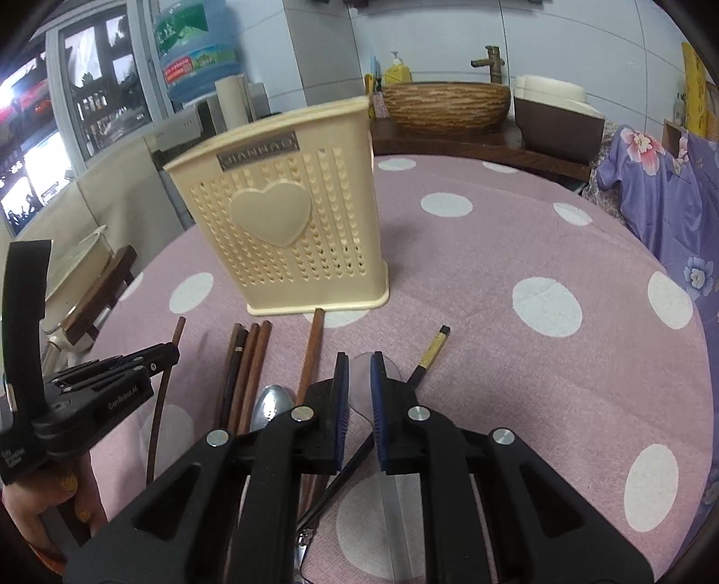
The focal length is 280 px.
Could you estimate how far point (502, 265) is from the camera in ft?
0.79

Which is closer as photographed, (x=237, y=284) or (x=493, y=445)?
(x=493, y=445)

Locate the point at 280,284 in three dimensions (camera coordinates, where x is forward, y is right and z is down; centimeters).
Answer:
(22.2, -6.4, -0.5)

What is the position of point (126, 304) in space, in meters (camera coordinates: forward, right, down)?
(0.313, -0.353, 0.021)

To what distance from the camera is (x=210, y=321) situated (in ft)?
0.83

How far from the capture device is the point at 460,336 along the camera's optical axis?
0.20 m

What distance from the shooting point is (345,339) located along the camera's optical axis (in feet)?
0.70

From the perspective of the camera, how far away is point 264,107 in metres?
0.75

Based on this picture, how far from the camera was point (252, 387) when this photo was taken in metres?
0.19

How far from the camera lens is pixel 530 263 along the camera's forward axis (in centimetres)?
23.6

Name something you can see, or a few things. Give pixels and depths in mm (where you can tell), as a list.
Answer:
- raised heart (272, 211): 169 mm
- gold band (429, 355)

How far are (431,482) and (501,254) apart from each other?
25.4 cm

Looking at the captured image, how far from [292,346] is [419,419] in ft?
0.52

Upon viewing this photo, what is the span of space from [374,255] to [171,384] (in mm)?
214

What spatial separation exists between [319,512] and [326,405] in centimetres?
9.4

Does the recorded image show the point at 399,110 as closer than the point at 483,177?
No

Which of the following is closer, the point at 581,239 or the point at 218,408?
the point at 218,408

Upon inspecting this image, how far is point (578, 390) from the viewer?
13.9 cm
